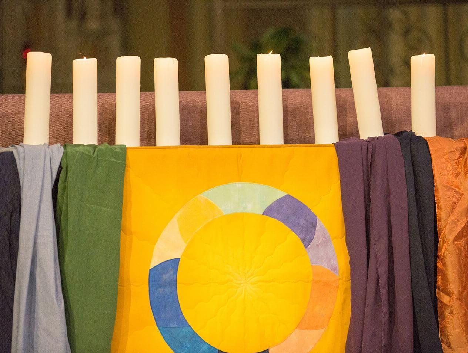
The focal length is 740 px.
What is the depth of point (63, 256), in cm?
187.4
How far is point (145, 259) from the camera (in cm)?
189.6
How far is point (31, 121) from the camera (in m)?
1.944
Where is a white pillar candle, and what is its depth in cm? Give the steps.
Location: (270, 99)
Opposite edges: (269, 53), (272, 144)
Size in pixels = √((272 - 269)² + (144 - 53)²) = 91 px
Real size ≈ 24.5 cm
Distance from the camera = focal length · real size / size in pixels = 740 · 24.5 / 91 = 199.2 cm
